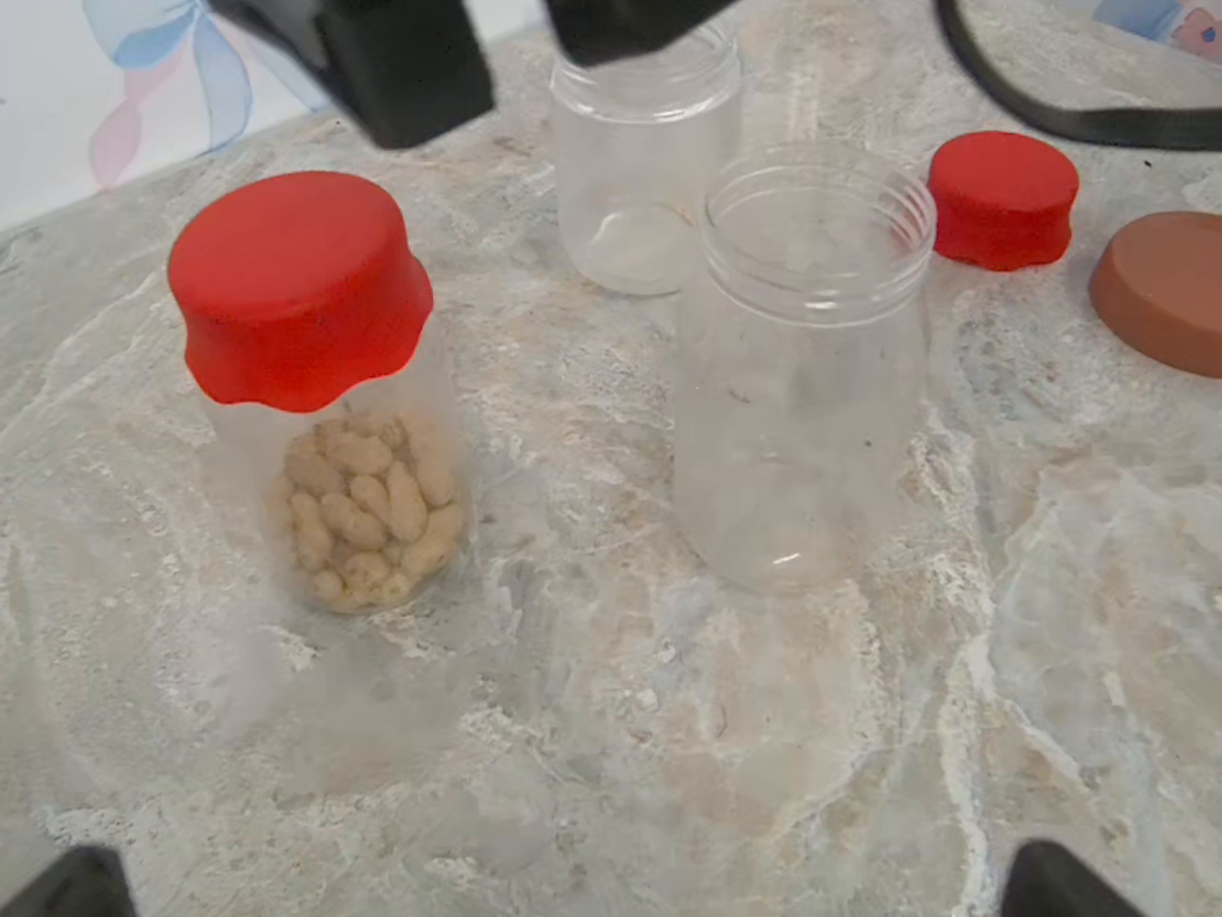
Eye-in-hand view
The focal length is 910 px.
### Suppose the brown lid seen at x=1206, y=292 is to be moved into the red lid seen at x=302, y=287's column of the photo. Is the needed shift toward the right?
No

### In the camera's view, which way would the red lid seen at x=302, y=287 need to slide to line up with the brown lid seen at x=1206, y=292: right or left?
Right

